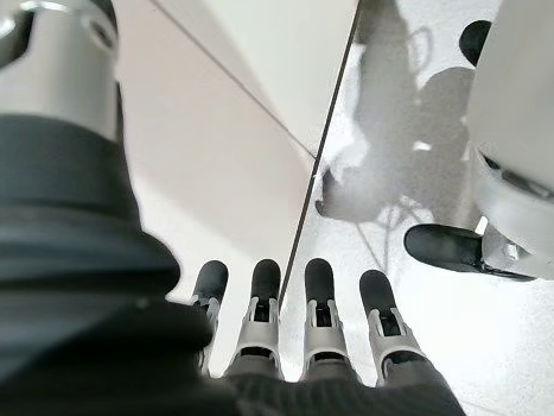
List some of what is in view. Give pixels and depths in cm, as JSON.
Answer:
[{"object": "pale speckled floor", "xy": [545, 339], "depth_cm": 58.1}]

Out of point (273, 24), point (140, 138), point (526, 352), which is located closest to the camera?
point (140, 138)

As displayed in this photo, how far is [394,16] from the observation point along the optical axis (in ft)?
2.22

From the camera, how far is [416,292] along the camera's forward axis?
0.63 metres

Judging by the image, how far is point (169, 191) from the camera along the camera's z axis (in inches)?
11.68

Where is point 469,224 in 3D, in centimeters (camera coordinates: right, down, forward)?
(31.4, 2.5, 61.5)

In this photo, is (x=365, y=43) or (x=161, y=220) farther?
(x=365, y=43)

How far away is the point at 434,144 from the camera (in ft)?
2.09

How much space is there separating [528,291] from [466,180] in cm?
19.4

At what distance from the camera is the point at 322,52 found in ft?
1.73

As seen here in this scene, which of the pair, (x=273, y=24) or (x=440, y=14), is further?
(x=440, y=14)

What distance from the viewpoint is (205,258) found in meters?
0.37

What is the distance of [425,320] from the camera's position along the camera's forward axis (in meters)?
0.62

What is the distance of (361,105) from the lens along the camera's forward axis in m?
0.67

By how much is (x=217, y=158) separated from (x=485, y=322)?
514 mm

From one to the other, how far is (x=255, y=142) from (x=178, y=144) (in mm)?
128

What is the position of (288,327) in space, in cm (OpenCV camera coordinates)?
(2.1, 20.7, 66.1)

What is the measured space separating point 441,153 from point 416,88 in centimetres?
12.5
